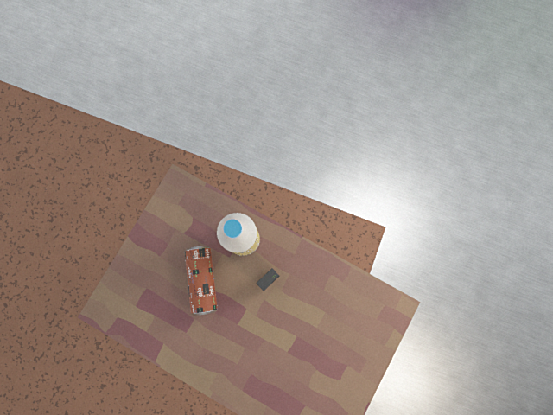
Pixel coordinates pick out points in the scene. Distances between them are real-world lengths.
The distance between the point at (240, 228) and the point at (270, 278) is 18.0 centimeters.
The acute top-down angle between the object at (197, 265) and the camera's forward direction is 7 degrees.
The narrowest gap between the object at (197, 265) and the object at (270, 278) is 8.6 centimeters.
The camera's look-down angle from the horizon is 81 degrees.
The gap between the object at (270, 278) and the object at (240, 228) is 5.2 centimeters.
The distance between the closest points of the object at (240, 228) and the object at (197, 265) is 3.4 centimeters.
